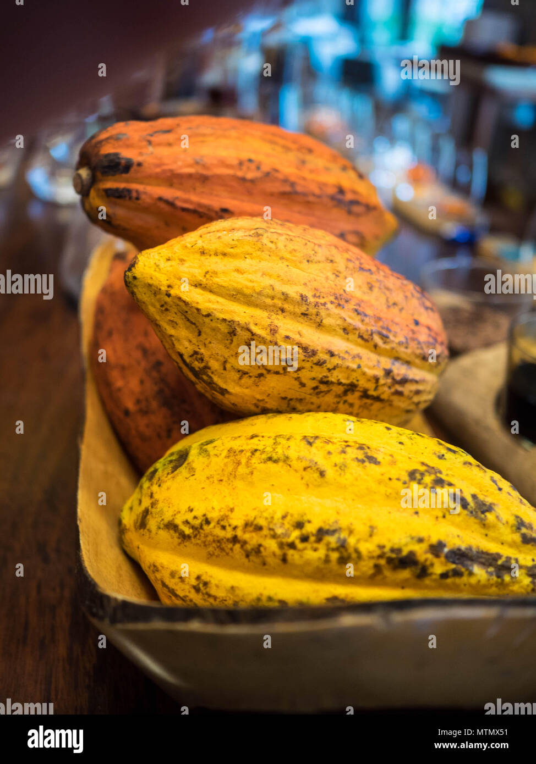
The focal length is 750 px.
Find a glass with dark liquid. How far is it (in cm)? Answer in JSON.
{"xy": [520, 377], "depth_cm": 47.4}
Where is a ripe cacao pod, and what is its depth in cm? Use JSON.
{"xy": [223, 180], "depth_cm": 41.9}
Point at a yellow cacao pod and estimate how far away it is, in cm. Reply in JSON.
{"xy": [290, 321], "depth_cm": 35.6}
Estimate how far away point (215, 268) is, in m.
0.35
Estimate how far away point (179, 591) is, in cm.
32.7
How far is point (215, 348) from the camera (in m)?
0.35
